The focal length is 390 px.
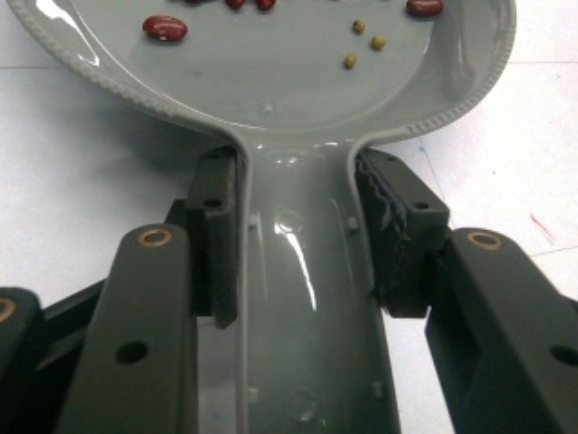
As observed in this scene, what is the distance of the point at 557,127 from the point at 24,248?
219 millimetres

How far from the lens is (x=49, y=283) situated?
0.343 ft

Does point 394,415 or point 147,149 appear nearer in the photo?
point 394,415

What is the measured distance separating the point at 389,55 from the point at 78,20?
4.62 inches

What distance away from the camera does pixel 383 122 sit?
12.8 centimetres

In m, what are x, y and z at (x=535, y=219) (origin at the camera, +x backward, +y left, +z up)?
(-0.161, -0.099, -0.001)

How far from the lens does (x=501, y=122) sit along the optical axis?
0.177m

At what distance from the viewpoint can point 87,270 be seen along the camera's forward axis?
108 millimetres

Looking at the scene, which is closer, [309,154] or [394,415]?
[394,415]

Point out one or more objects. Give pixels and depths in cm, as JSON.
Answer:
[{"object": "grey plastic dustpan", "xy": [286, 82], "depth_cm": 14.7}]

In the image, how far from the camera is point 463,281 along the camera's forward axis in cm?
7.2

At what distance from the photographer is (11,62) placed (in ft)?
0.409

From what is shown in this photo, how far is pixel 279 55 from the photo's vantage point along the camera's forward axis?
154mm

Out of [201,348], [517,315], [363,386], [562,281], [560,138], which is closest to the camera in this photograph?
[517,315]

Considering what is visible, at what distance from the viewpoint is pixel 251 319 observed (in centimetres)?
8.7

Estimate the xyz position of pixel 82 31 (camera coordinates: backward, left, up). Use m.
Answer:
(-0.120, 0.066, 0.059)

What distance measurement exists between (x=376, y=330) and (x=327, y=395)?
17 mm

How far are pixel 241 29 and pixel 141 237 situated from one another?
0.111 meters
